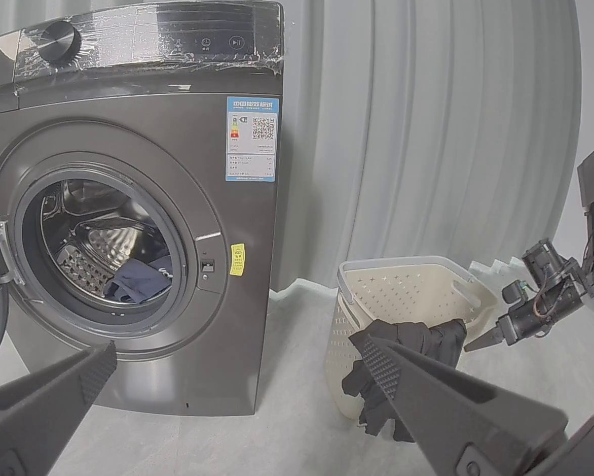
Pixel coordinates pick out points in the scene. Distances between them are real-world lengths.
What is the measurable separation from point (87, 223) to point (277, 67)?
665 millimetres

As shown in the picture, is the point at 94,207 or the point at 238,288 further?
the point at 94,207

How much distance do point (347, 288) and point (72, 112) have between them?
23.96 inches

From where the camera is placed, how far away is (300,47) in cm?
71.2

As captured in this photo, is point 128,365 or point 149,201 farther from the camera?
point 128,365

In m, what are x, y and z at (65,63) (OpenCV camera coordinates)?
(-0.280, -0.220, 0.202)

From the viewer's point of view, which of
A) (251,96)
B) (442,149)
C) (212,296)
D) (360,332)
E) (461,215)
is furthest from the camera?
(461,215)

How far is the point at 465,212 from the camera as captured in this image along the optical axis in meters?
1.269

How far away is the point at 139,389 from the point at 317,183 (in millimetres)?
884

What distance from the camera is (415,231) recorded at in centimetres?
116.4

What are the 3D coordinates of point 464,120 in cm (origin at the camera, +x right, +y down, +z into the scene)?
(75.9, -48.4, 102.7)

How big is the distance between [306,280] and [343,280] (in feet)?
1.904

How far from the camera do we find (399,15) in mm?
761

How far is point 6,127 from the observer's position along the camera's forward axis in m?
0.210

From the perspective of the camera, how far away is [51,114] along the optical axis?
22.9 centimetres

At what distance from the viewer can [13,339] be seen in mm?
362

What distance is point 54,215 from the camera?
20.29 inches

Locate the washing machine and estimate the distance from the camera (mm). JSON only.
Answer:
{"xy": [155, 117], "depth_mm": 276}
